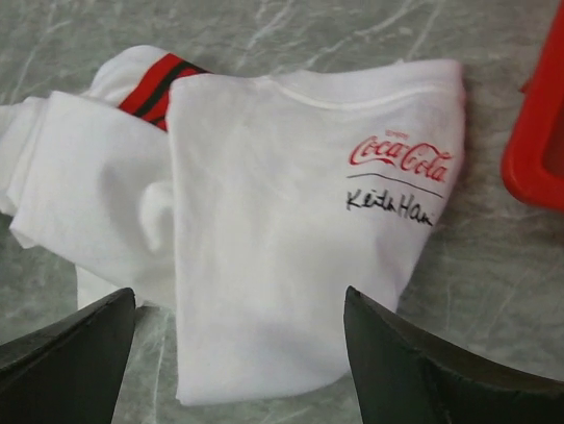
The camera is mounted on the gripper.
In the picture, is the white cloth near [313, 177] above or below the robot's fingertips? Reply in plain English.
The white cloth near [313, 177] appears above the robot's fingertips in the picture.
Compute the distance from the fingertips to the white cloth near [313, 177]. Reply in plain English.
0.111 m in a straight line.
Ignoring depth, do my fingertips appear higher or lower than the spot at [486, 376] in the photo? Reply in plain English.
The fingertips are higher in the photo.
